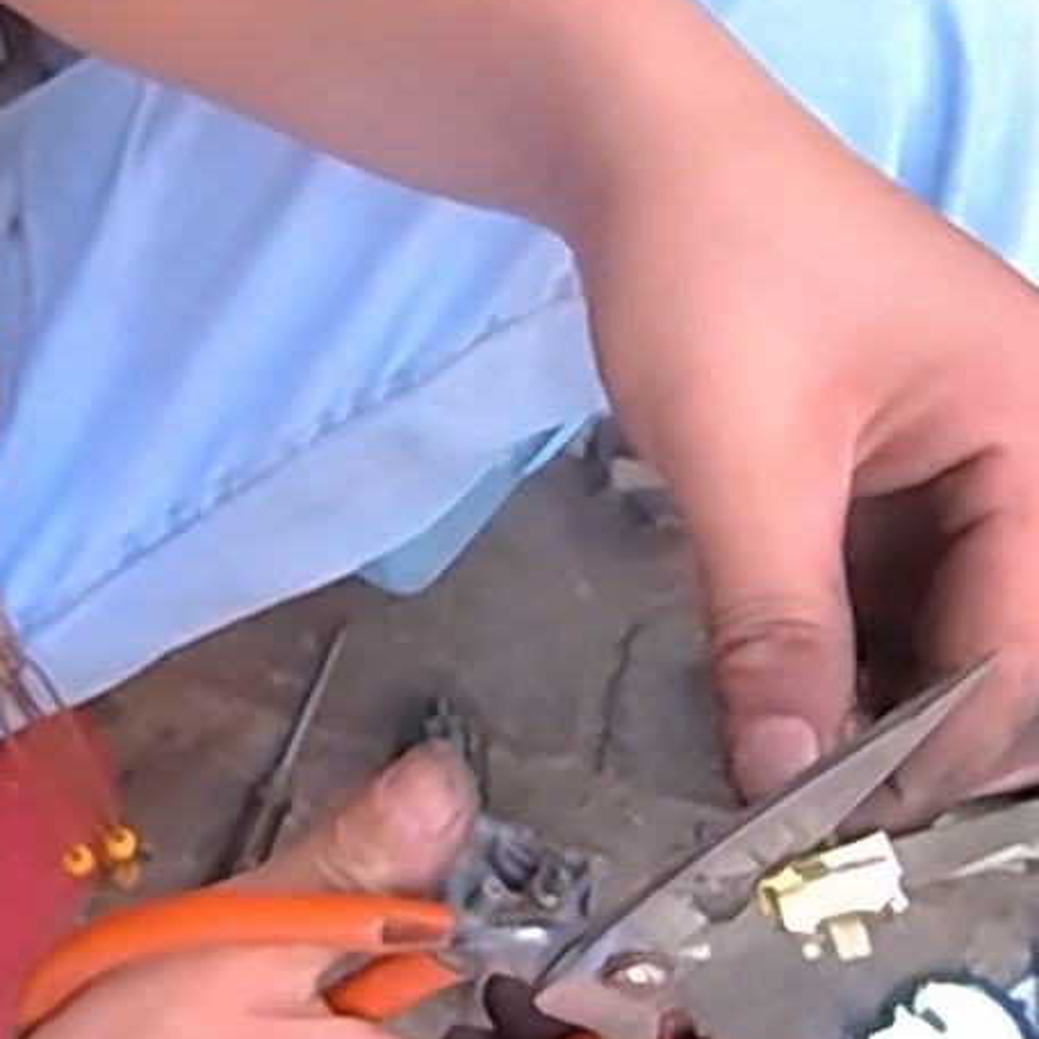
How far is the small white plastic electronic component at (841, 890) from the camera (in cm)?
23.0
